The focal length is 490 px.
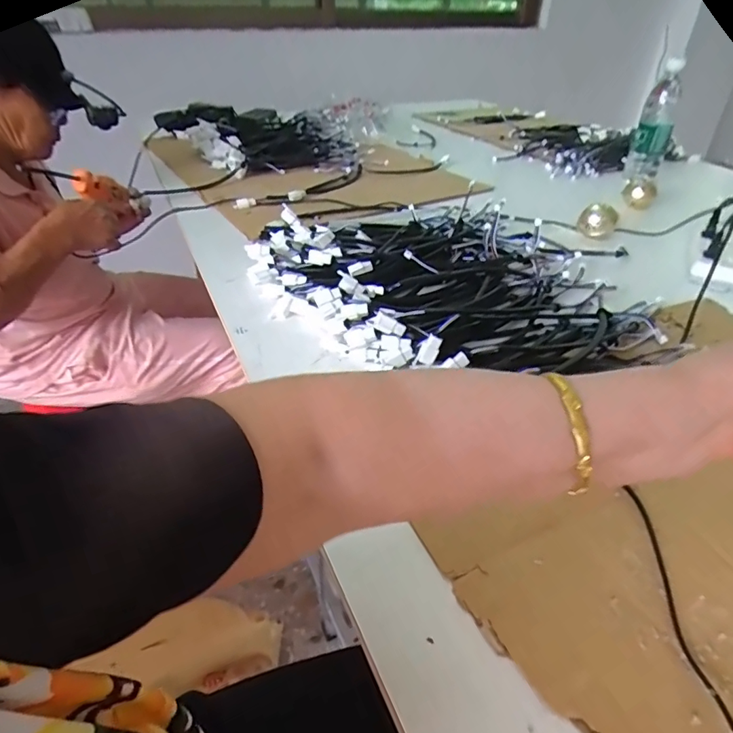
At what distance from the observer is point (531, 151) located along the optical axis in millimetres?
1263

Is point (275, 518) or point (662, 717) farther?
point (662, 717)

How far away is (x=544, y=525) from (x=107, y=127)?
101.2 centimetres

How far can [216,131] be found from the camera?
47.75 inches

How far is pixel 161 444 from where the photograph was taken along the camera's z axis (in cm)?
19.9

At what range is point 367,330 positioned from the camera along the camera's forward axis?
1.666 ft

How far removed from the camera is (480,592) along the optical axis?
321 mm

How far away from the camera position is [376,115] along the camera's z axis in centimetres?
139.1

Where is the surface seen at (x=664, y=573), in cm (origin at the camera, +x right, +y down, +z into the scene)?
(20.0, 13.9, 32.9)

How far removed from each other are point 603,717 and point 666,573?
0.11 meters

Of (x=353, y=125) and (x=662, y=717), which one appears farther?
(x=353, y=125)

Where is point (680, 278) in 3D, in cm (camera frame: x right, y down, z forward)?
(45.7, -12.8, 71.4)

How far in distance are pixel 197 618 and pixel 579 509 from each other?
817 mm

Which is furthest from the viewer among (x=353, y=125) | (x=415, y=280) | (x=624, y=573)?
(x=353, y=125)

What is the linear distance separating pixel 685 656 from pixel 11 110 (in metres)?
1.08

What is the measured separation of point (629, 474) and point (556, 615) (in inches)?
4.89

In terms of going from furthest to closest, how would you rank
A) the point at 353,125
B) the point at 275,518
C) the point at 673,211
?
the point at 353,125 → the point at 673,211 → the point at 275,518

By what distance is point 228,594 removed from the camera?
107.4 cm

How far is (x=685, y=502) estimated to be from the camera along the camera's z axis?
0.38 m

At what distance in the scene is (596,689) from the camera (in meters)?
0.28

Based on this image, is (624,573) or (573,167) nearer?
(624,573)

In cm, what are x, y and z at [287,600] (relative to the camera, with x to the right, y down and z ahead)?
(-18.3, 54.4, 113.6)

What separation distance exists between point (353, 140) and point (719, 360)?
122.2 centimetres
